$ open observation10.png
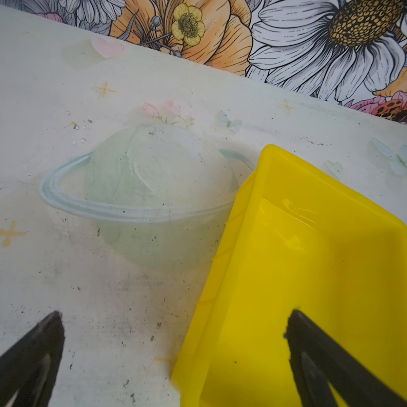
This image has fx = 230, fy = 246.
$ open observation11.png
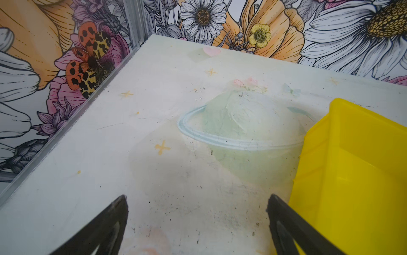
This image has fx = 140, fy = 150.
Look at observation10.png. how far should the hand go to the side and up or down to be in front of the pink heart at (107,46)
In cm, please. 11.4 left; 12.8 up
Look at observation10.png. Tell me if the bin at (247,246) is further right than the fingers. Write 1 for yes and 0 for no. 1
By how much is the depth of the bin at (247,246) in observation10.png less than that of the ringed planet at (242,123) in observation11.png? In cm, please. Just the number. 7.4
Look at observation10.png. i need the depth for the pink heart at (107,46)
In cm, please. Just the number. 38.4
